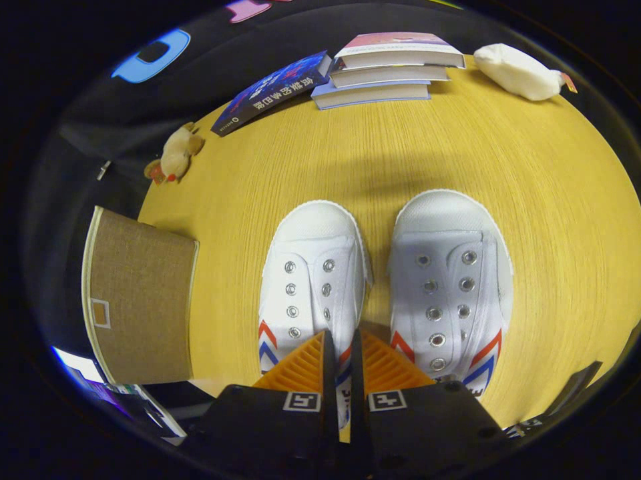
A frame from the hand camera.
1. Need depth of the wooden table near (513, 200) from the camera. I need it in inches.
Close to 5.0 inches.
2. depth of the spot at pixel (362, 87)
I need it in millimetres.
It's about 212 millimetres away.
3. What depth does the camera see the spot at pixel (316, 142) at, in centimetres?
I'd say 24.8 centimetres.
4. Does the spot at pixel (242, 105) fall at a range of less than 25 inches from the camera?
yes
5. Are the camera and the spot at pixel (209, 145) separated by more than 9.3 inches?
yes
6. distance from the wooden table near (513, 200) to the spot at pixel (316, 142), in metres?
Estimated: 0.228 metres.
